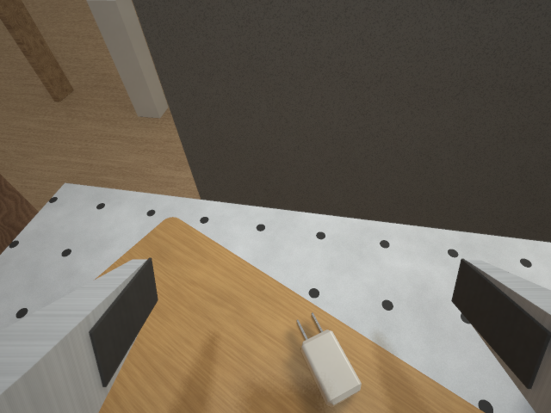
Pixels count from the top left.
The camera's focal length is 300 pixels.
how far forward along the gripper's pointing direction is point (180, 305) relative to the finger tips
(Unit: cm) Number only. 12
how far forward along the gripper's pointing direction is the plug relative to the finger tips
(Unit: cm) Number only. 6
how far forward along the gripper's pointing direction is point (397, 295) relative to the finger tips
(Unit: cm) Number only. 12
how far forward along the gripper's pointing direction is point (368, 249) relative to the finger tips
(Unit: cm) Number only. 16
How far is point (397, 295) laterally from where the fingertips are? (Unit: cm) Number only. Count right as positive. 9
Does the plug sit on the left-hand side of the gripper in this picture? (yes/no) no
